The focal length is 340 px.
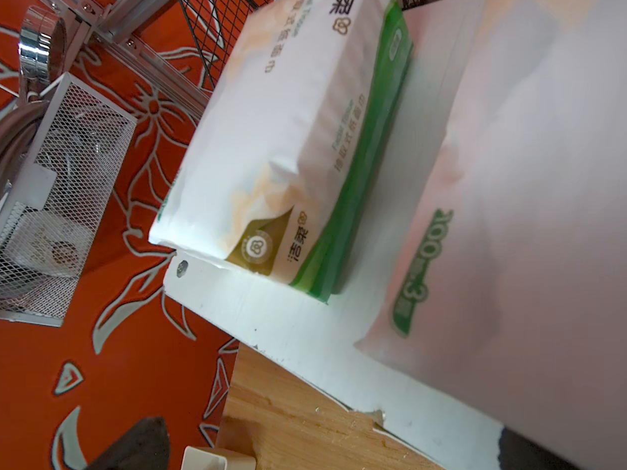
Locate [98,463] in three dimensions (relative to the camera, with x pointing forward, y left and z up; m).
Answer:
(0.076, 0.047, -0.047)

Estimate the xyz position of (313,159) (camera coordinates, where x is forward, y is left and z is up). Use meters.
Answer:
(0.133, -0.001, 0.027)

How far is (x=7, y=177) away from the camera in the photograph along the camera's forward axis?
347mm

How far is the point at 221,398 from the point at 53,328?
338 millimetres

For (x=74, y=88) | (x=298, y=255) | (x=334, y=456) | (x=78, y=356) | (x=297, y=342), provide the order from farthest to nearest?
(x=78, y=356)
(x=334, y=456)
(x=74, y=88)
(x=297, y=342)
(x=298, y=255)

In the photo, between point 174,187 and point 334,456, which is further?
point 334,456

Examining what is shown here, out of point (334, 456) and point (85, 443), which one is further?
point (85, 443)

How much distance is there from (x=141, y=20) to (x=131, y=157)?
20.0 cm

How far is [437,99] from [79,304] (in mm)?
594

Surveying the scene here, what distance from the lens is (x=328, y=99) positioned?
0.136 meters

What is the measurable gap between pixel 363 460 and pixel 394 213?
17.23 inches

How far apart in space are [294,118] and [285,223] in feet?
0.129

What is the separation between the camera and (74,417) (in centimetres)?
53.1

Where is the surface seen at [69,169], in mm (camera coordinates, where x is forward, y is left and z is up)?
(397, 269, 67)

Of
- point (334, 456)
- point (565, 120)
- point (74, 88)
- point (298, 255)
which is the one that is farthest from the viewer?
point (334, 456)

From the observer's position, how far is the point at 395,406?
0.120 m

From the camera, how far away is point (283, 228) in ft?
0.414

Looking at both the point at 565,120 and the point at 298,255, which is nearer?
the point at 565,120

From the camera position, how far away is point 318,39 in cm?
14.3

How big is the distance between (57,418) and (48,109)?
1.349 feet

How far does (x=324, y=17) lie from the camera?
0.478ft

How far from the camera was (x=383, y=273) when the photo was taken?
0.467ft

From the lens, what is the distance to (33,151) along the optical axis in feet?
1.214
